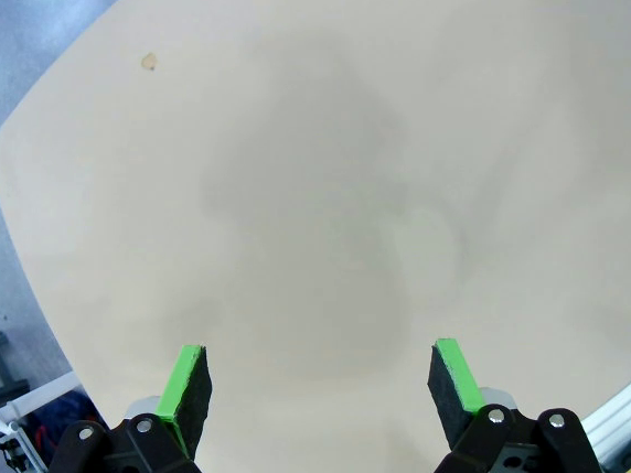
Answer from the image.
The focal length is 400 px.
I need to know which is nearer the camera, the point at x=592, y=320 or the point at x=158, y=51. the point at x=592, y=320
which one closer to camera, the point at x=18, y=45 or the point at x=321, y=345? the point at x=321, y=345
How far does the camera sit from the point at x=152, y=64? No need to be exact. 329 mm
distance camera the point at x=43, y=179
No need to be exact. 354 mm
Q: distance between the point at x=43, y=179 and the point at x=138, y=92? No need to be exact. 145 mm
